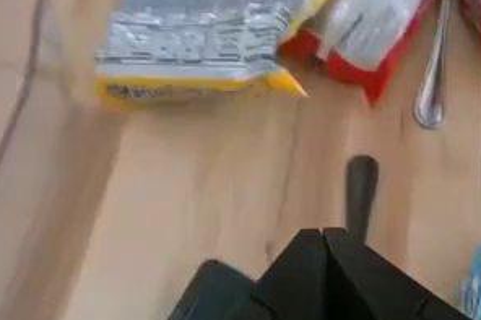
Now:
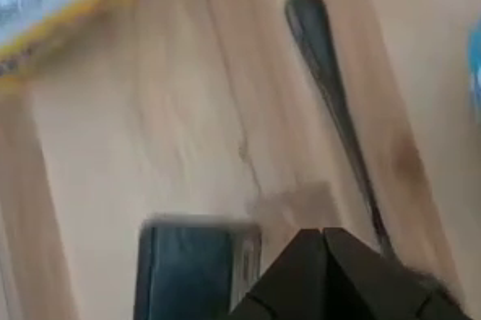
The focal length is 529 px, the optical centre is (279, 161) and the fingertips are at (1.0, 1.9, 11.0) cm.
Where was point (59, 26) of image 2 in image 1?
[196, 89]
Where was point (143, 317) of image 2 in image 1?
out of view
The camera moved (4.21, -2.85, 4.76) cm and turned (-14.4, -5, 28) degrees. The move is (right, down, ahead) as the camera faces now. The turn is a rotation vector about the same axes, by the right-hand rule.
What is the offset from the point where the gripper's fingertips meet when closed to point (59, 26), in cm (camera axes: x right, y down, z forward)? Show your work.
Match in image 1: (196, 89)
Lens distortion: small
Without the rotation = (196, 89) rotated by (14.4, 5, -28) degrees = (180, -7)
Shift in x = 180 - 59 = 121 px
Pixels from centre = 180 - 279 = -99 px
Depth = (focal length * move right - pixels from centre * move ahead) / shift = (529 * 4.21 - (-99) * 4.76) / 121 = (2227.09 - (-471.24)) / 121 = 2698.33 / 121 = 22.3 cm
Right of the camera = (x - centre x) * depth / focal length = (59 - 279) * 22.3 / 529 = -9.3 cm
Down from the camera = (y - centre y) * depth / focal length = (26 - 161) * 22.3 / 529 = -5.7 cm
From the fingertips = (right, down, depth) - fingertips = (-9.3, -5.7, 22.3) - (1.0, 1.9, 11.0) = (-10.3, -7.6, 11.3) cm
Between the fingers? no
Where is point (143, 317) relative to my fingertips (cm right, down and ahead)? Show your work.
Match in image 1: out of view, so can't triangulate
Depth by eye ~ 16.0 cm
Right of the camera = (x - centre x) * depth / focal length = (143 - 279) * 16.0 / 529 = -4.1 cm
Down from the camera = (y - centre y) * depth / focal length = (317 - 161) * 16.0 / 529 = 4.7 cm
From the fingertips = (right, down, depth) - fingertips = (-4.1, 4.7, 16.0) - (1.0, 1.9, 11.0) = (-5.1, 2.8, 5.0) cm
Between the fingers? no
